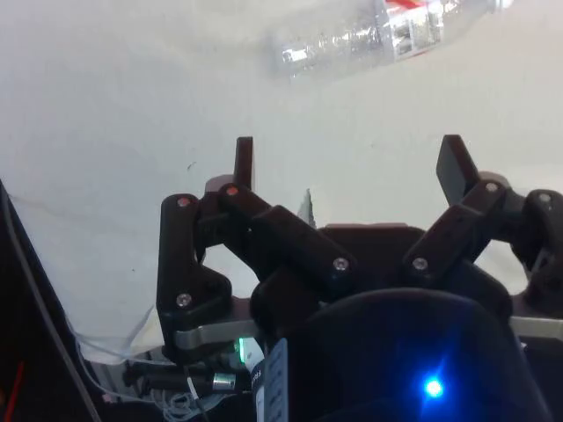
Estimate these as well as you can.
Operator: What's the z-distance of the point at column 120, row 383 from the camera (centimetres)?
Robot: ~98.2 centimetres.
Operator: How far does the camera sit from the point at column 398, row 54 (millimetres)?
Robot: ~511 millimetres.
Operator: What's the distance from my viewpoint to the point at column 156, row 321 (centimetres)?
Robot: ~84.5 centimetres.
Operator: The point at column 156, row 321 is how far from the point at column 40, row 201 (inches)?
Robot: ~10.6 inches.
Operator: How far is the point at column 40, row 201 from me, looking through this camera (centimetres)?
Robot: ~67.6 centimetres.
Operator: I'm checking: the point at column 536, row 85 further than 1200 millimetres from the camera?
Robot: No.
